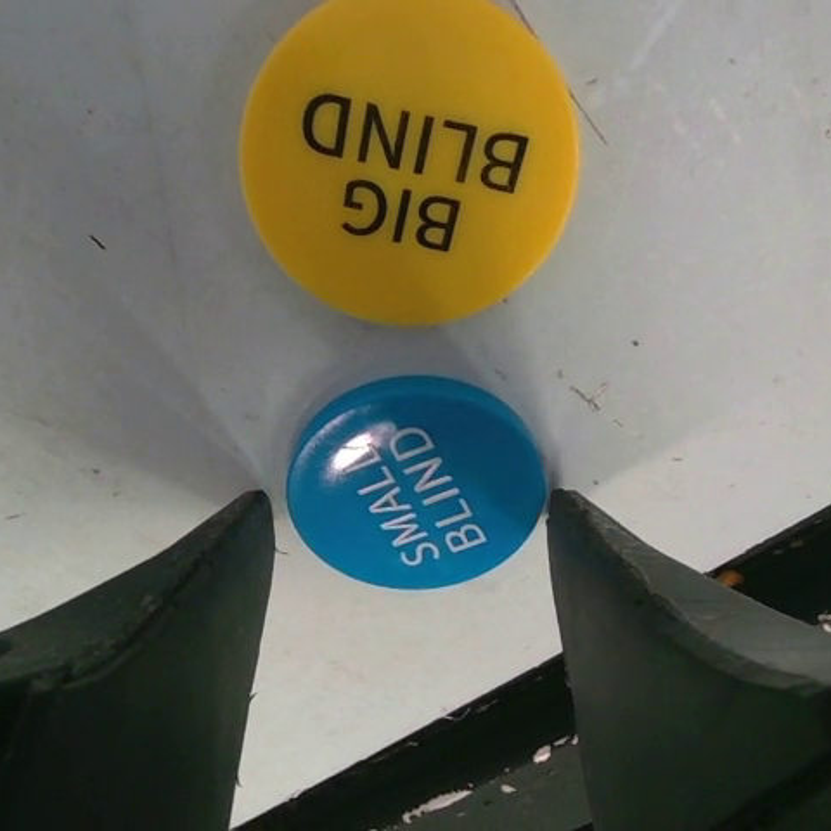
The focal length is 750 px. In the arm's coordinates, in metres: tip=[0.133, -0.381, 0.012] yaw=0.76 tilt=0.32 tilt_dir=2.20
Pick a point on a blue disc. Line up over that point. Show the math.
Blue disc: at (419, 485)
Going straight down, the gripper lands at: (408, 506)
Gap right in the image ≈ 0.003 m
Gap up in the image ≈ 0.009 m
Image right, in the arm's axes = (cos(yaw), sin(yaw)) = (cos(0.76), sin(0.76)) = (0.725, 0.689)
Image up, in the arm's axes = (-sin(yaw), cos(yaw)) = (-0.689, 0.725)
Move = gap right · image right + gap up · image up = 0.003 · (0.725, 0.689) + 0.009 · (-0.689, 0.725) = (-0.004, 0.009) m
Target = tip + move = (0.133, -0.381) + (-0.004, 0.009) = (0.129, -0.372) m
Distance to move = √((-0.004)² + 0.009²) = 0.010 m
Already lined up (within 0.02 m)? 0.010 < 0.02, so yes
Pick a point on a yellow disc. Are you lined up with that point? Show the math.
Yellow disc: at (409, 139)
Going straight down, the gripper lands at: (408, 506)
Gap right in the image ≈ 0.002 m
Gap up in the image ≈ 0.071 m
Image right, in the arm's axes = (cos(yaw), sin(yaw)) = (cos(0.76), sin(0.76)) = (0.725, 0.689)
Image up, in the arm's axes = (-sin(yaw), cos(yaw)) = (-0.689, 0.725)
Move = gap right · image right + gap up · image up = 0.002 · (0.725, 0.689) + 0.071 · (-0.689, 0.725) = (-0.047, 0.053) m
Target = tip + move = (0.133, -0.381) + (-0.047, 0.053) = (0.086, -0.328) m
Distance to move = √((-0.047)² + 0.053²) = 0.071 m
Lined up (within 0.02 m)? 0.071 ≥ 0.02, so no
